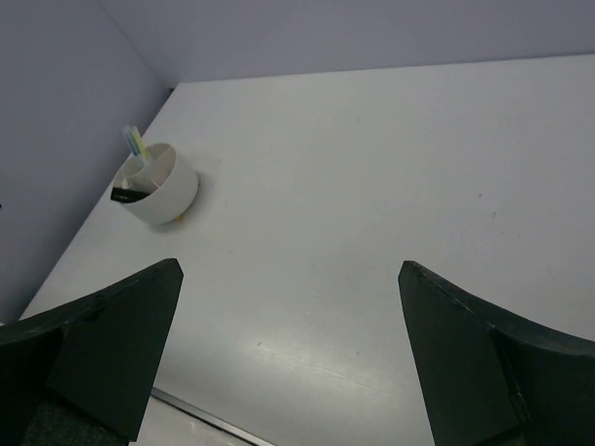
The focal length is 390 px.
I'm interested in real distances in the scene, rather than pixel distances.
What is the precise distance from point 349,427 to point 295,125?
55.5cm

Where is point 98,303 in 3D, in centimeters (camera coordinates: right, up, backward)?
(-5.1, -2.1, -9.9)

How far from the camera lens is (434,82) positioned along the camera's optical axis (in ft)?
2.317

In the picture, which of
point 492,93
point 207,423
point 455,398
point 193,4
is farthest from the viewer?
point 193,4

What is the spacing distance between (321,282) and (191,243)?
27.7cm

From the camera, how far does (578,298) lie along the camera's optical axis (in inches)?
17.18

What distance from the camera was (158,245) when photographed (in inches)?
29.31

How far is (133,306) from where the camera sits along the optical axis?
0.112 meters

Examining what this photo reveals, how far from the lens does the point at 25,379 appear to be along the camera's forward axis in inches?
2.73

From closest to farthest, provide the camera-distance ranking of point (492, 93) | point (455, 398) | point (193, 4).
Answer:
1. point (455, 398)
2. point (492, 93)
3. point (193, 4)

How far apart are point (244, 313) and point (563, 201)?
1.560ft

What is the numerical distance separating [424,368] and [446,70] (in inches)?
28.25

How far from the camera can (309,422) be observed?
47.7 cm

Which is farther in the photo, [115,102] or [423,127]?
[115,102]

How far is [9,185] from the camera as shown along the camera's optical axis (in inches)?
31.13

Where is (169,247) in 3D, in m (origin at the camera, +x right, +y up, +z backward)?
(-0.243, -0.047, -0.731)

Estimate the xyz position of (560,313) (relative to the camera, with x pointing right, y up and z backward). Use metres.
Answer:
(0.304, -0.105, -0.435)

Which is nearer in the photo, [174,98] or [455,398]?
[455,398]

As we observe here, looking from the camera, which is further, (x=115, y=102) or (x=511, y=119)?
(x=115, y=102)

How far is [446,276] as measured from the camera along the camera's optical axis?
0.507 m

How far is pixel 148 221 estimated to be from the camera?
2.422 feet

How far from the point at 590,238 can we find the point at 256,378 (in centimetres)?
46.8

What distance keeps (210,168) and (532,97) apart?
0.606 m
